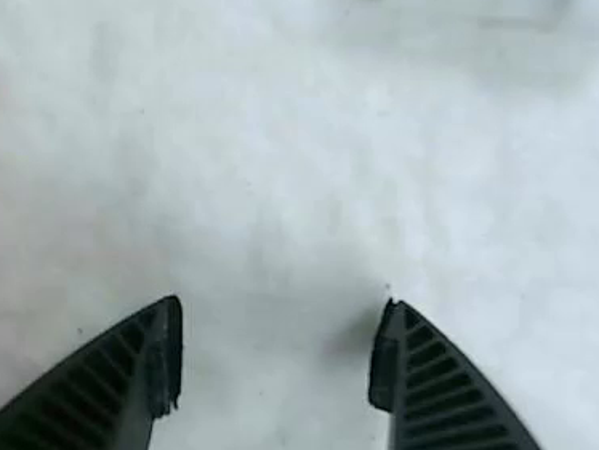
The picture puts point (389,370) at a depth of 113 millimeters.
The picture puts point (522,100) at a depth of 121 millimeters.
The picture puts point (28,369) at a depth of 120 millimeters.
